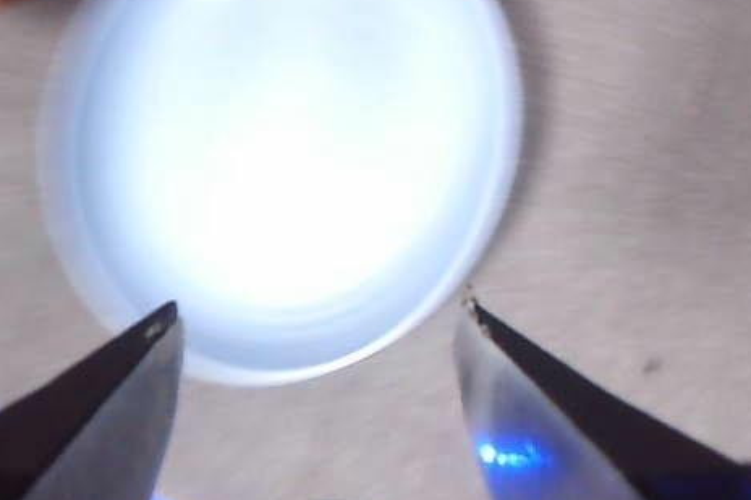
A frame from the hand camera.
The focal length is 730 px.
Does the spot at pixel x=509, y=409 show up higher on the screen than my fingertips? no
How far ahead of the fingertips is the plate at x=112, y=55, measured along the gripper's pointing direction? 23.6 cm
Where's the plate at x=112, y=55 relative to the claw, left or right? left
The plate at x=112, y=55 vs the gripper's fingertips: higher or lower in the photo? higher
